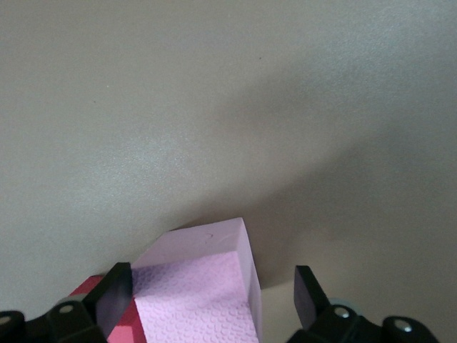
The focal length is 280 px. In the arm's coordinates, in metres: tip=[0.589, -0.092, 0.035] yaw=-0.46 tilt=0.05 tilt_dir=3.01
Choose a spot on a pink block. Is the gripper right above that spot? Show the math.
Pink block: pixel (200, 299)
Going straight down, the gripper lands at: (213, 279)
Offset right in the picture ≈ -0.004 m
Offset up in the picture ≈ -0.001 m
Picture right, in the arm's axes = (cos(yaw), sin(yaw)) = (cos(-0.46), sin(-0.46)) = (0.896, -0.444)
Picture up, in the arm's axes = (-sin(yaw), cos(yaw)) = (0.444, 0.896)
Move = offset right × picture right + offset up × picture up = -0.004 × (0.896, -0.444) + (-0.001) × (0.444, 0.896) = (-0.004, 0.001) m
Goal = tip + move = (0.589, -0.092) + (-0.004, 0.001) = (0.585, -0.091) m
Length of the move = √((-0.004)² + 0.001²) = 0.004 m
Lined up (within 0.02 m)? 0.004 < 0.02, so yes
